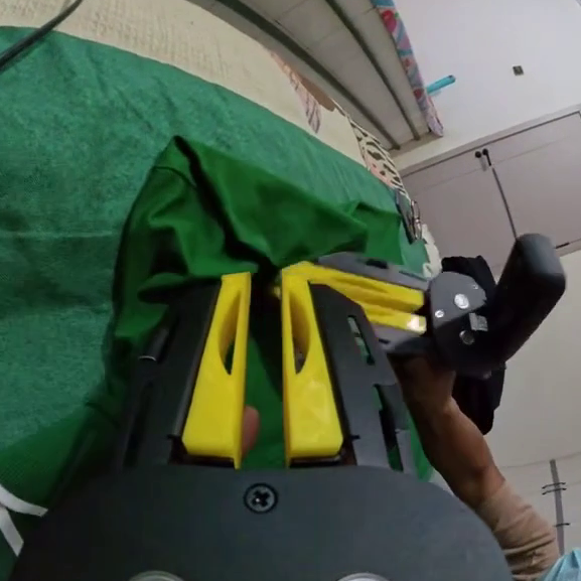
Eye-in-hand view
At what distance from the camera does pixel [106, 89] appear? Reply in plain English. That's 16.7 cm.
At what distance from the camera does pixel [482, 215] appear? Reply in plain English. That's 246.0 cm.
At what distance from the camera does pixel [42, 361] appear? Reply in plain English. That's 12.9 cm.
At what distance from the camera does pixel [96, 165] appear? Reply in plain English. That's 16.0 cm.
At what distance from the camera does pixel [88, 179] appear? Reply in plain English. That's 15.6 cm.
